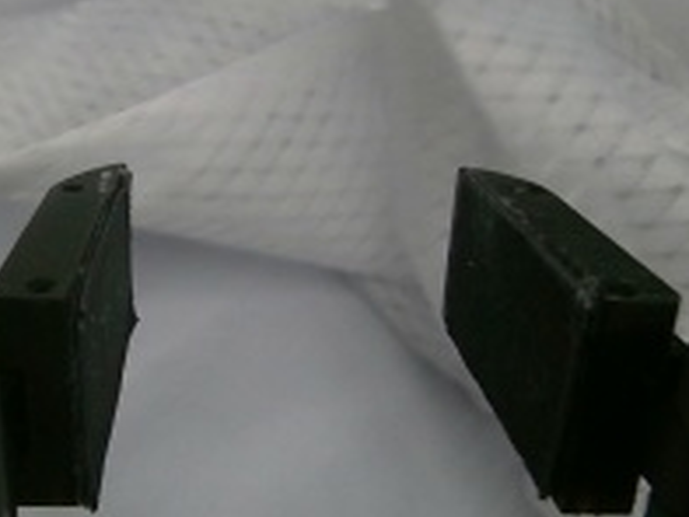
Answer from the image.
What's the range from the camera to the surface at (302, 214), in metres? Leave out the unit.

0.179

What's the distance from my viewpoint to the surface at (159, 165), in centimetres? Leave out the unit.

16.3

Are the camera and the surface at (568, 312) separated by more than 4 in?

No

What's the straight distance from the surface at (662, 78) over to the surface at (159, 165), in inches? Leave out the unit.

7.8

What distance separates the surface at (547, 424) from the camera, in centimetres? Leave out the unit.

8.6

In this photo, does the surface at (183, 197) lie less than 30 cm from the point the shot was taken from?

Yes

